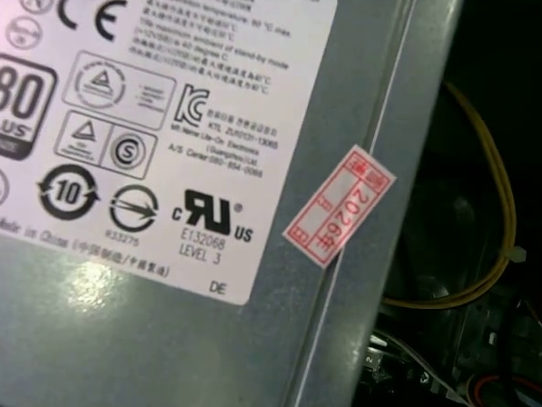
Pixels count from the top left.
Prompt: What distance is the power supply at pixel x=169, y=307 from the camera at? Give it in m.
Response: Approximately 0.044m.

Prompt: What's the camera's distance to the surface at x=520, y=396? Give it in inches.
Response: 5.7in or so.

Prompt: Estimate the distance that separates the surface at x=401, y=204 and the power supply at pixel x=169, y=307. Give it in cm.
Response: About 3.2cm, straight-line.

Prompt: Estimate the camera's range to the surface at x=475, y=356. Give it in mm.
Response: About 190mm from the camera.

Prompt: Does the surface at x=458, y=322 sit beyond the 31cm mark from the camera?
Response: no

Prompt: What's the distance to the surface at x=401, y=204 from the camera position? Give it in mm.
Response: 46mm or so.

